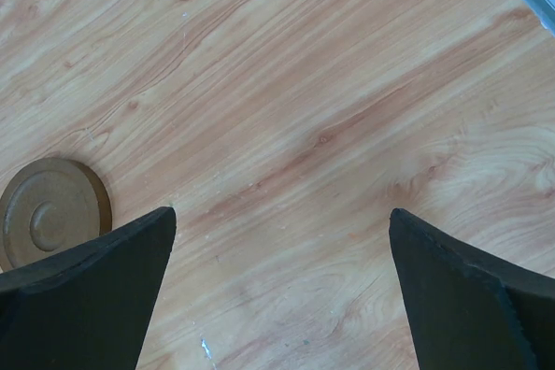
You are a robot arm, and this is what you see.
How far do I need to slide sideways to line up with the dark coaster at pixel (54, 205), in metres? left 0.190 meters
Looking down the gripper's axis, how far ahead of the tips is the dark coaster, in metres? 0.086 meters
